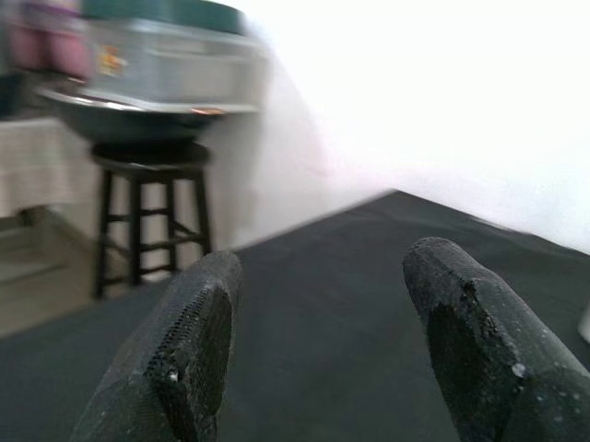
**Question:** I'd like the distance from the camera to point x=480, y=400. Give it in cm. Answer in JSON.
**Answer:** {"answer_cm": 6.6}

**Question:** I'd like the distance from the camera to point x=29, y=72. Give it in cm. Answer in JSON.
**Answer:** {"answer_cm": 87.8}

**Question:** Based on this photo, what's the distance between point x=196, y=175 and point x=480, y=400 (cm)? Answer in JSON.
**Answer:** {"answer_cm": 82.1}

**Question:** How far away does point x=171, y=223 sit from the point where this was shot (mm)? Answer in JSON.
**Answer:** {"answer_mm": 950}

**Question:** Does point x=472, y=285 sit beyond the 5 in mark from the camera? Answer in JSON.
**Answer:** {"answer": false}

